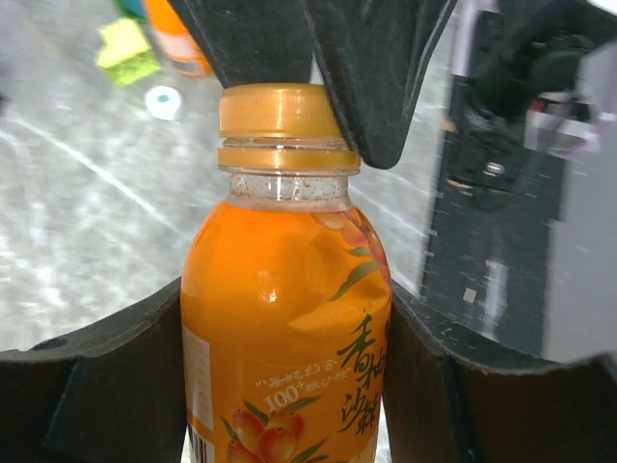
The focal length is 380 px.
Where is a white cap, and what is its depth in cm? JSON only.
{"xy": [164, 100], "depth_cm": 36.5}
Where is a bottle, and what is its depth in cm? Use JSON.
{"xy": [285, 294], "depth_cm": 8.7}
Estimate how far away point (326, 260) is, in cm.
9.1
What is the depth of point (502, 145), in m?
0.367
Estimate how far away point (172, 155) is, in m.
0.362
